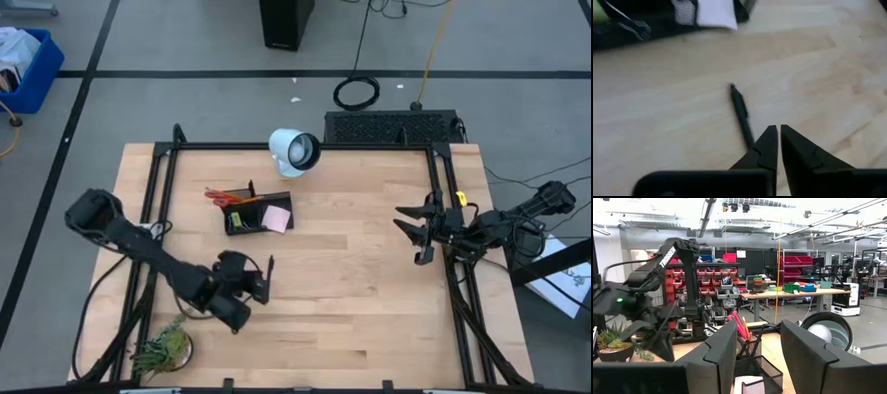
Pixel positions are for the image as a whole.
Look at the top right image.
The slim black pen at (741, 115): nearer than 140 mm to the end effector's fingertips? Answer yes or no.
yes

